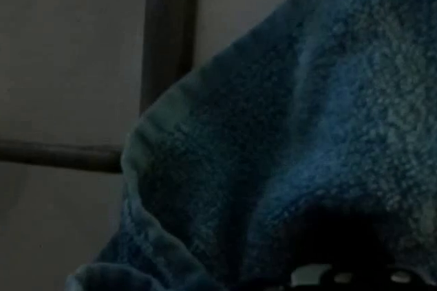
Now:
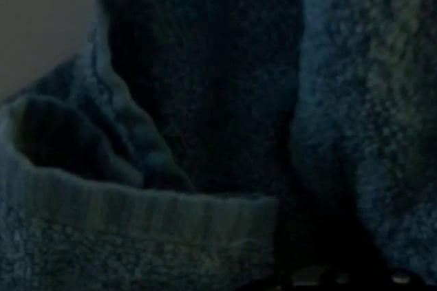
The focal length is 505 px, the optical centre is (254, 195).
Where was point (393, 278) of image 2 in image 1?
on the gripper
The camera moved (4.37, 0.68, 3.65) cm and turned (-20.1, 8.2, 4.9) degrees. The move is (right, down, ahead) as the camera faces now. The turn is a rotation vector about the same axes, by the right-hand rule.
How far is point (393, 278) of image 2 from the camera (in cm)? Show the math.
In image 1: it moves with the camera, so can't triangulate
Depth ≈ 12.7 cm
